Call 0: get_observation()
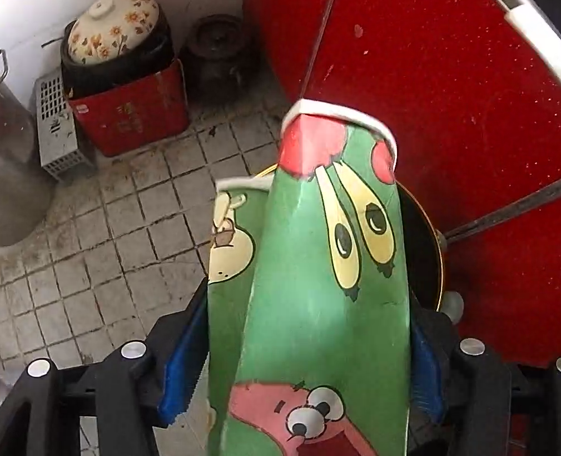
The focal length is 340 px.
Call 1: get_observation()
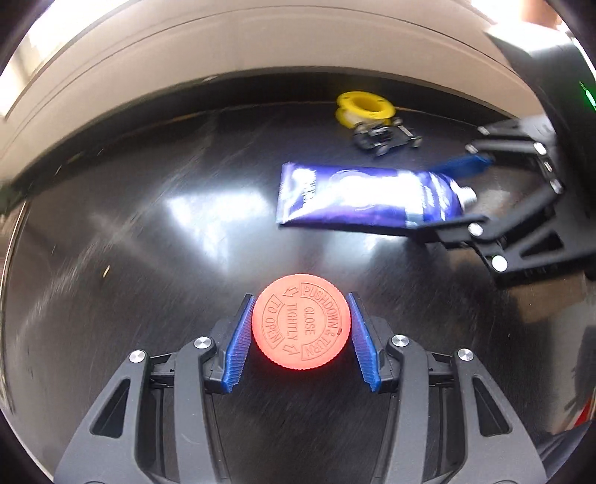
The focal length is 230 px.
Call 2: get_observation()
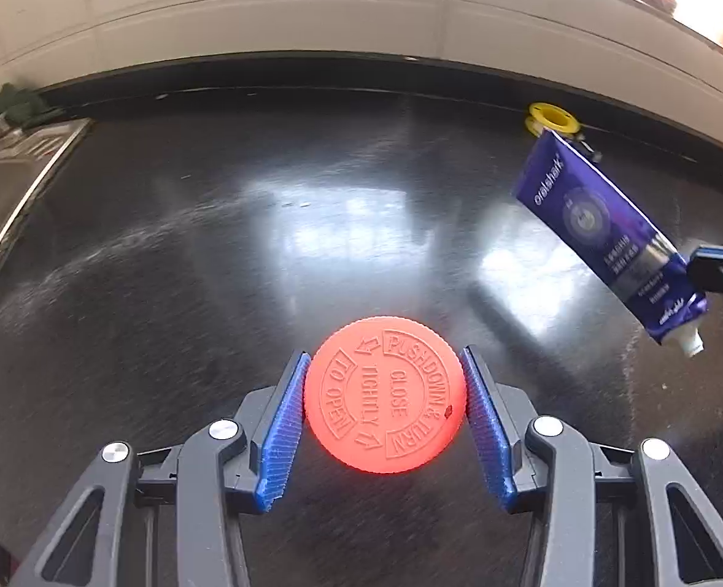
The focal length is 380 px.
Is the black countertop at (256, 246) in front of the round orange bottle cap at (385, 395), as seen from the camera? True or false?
False
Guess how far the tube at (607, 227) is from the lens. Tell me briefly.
Measured from the camera, the tube at (607, 227) is 173mm away.
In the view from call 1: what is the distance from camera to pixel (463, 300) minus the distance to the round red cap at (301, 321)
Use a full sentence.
Compared with the round red cap at (301, 321), pixel (463, 300) is farther from the lens by 23mm.
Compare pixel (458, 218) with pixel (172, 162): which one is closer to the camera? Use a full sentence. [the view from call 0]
Looking at pixel (458, 218) and pixel (172, 162), what sits nearer the lens is pixel (458, 218).
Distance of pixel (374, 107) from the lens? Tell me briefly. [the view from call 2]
From the lens, pixel (374, 107) is about 357mm away.
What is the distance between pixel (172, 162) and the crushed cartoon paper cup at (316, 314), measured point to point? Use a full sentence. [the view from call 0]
The actual distance between pixel (172, 162) and the crushed cartoon paper cup at (316, 314) is close to 867mm.
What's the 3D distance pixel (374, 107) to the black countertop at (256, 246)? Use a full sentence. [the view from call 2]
A straight line from pixel (374, 107) to the black countertop at (256, 246) would be 206mm long.
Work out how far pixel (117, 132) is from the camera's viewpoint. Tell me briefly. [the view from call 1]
Pixel (117, 132) lies at roughly 214mm from the camera.
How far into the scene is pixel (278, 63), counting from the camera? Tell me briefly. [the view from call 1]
Pixel (278, 63) is at a depth of 197mm.
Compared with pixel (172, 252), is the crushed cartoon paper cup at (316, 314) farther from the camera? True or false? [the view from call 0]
False
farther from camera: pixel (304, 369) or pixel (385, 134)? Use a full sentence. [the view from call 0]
Between pixel (304, 369) and pixel (385, 134), the more distant from the lens is pixel (385, 134).
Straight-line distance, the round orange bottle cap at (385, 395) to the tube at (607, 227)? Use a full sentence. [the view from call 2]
The straight-line distance between the round orange bottle cap at (385, 395) and the tube at (607, 227) is 157mm.
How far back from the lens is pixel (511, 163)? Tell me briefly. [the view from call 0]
The depth at pixel (511, 163) is 275mm.
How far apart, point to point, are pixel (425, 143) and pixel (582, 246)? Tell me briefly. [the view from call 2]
Going straight from pixel (425, 143) to pixel (582, 246) covers 191mm.
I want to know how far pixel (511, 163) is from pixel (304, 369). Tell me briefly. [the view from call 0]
Pixel (511, 163) and pixel (304, 369) sit about 309mm from each other.
